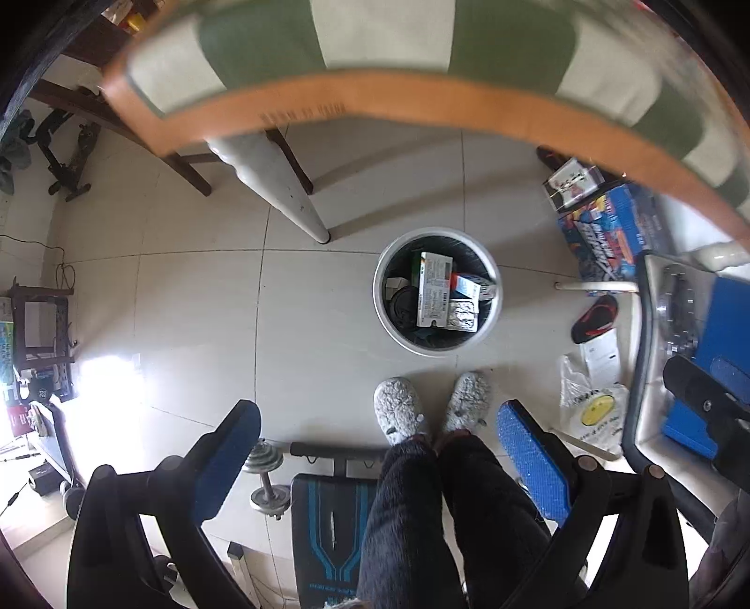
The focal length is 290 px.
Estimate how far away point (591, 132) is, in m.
0.14
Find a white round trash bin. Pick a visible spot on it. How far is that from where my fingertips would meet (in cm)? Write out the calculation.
Where the fingertips would meet: pixel (376, 393), depth: about 13.1 cm
White round trash bin: pixel (469, 256), depth: about 57.9 cm
Forward = object depth - fingertip depth = 57.9 - 13.1 = 44.8 cm
Right of the fingertips: about 19.6 cm
Down from the fingertips: about -16.6 cm
Distance = sqrt(forward^2 + right^2 + down^2) = sqrt(44.8^2 + 19.6^2 + (-16.6)^2) = 51.6 cm
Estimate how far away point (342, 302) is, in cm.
82.9
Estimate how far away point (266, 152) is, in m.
0.33
